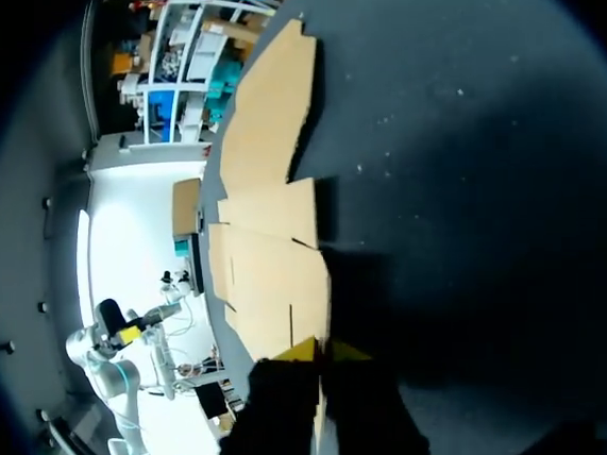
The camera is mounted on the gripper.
**Question:** how far away is pixel (266, 365) from the camera in this shot
**Answer:** Approximately 71 mm

**Question:** Between pixel (224, 154) and pixel (237, 399), how far is it?
**Answer:** Approximately 2490 mm

**Question:** Of pixel (237, 399) and pixel (224, 154), which one is farther from the camera?
**Answer:** Pixel (237, 399)

**Question:** how far is pixel (266, 365) from pixel (183, 226) in real life
**Answer:** Approximately 1388 mm

**Question:** Find the real distance, not the image one, between pixel (378, 190) and pixel (226, 267).
**Answer:** Approximately 309 mm

